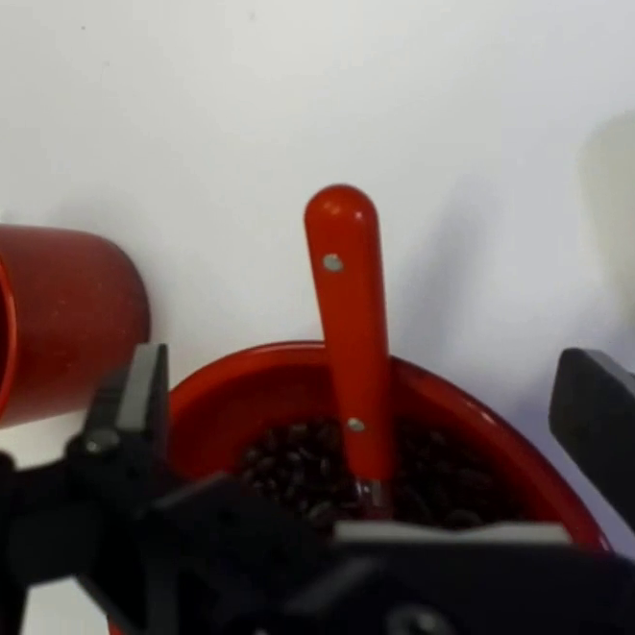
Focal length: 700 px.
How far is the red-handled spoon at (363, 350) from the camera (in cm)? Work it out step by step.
Actual size ≈ 1.6 cm
Opposite edges: (327, 355), (388, 348)
Size in the image = sqrt((388 - 327)^2 + (355 - 348)^2) = 61 px
Depth = focal length * actual size / size in the image = 700 * 1.6 / 61 = 18.4 cm
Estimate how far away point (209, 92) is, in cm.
28.5
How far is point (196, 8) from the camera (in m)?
0.287
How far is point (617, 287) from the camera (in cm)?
20.9
